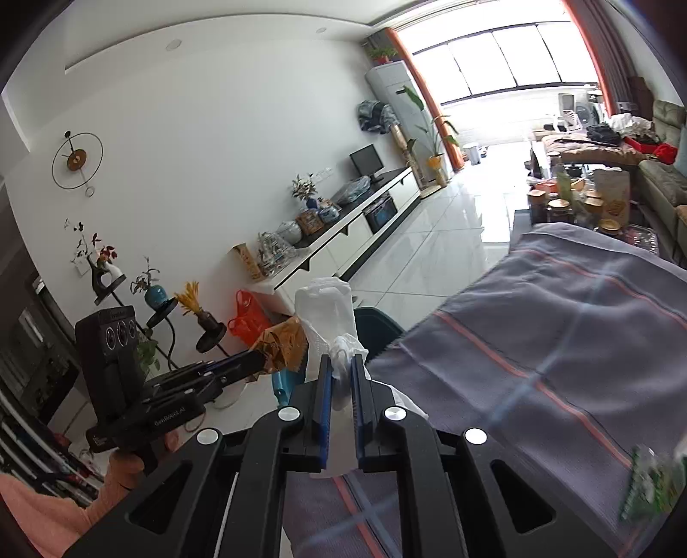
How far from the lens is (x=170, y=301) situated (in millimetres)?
1222

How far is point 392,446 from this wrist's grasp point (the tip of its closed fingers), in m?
0.064

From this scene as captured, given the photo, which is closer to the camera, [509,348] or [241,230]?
[509,348]

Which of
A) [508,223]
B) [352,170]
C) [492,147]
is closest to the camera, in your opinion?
[508,223]

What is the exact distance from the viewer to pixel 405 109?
247.1 centimetres

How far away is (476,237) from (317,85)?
2.155 m

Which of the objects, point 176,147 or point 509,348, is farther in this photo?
point 176,147

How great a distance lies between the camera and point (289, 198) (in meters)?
1.976

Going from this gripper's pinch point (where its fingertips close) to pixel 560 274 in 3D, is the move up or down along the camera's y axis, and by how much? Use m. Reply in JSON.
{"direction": "up", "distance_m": 0.059}

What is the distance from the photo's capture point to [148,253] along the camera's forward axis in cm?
131.4

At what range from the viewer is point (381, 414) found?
0.079 metres

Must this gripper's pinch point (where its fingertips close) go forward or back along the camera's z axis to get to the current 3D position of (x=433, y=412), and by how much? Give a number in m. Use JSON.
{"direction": "forward", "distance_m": 0.044}

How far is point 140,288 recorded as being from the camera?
3.782 feet

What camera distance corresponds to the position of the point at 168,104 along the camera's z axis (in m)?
1.218

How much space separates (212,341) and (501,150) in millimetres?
4426

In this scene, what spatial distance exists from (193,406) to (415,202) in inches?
112.23

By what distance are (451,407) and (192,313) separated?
5.475ft

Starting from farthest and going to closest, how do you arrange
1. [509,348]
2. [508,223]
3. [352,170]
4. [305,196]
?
[352,170]
[305,196]
[508,223]
[509,348]

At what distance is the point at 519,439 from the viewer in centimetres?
12.3

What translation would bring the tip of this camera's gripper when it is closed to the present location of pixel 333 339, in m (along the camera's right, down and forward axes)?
(-0.004, -0.014, 0.001)

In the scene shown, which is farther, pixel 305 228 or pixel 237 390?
pixel 305 228

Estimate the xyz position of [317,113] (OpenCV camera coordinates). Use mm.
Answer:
(-210, -1751, 2098)

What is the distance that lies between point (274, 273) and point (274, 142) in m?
1.112

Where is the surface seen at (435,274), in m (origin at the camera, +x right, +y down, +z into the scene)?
(0.593, -0.126, 1.556)

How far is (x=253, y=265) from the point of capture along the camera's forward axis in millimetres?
1722

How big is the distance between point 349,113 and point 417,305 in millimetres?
2266

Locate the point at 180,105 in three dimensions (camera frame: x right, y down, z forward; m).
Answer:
(-1.163, -1.395, 1.289)
